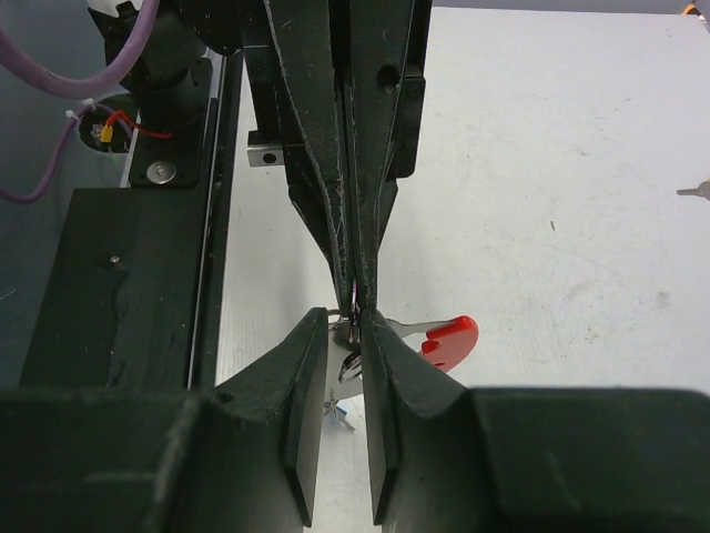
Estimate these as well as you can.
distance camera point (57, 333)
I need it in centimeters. 37.9 cm from the camera.
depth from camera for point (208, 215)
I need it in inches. 17.8 in, roughly.
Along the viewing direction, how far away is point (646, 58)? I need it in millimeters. Around 626 mm.
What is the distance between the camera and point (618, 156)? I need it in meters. 0.531 m, roughly.
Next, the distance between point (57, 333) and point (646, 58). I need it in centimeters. It's about 81.2 cm.
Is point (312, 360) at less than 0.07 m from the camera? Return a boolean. False
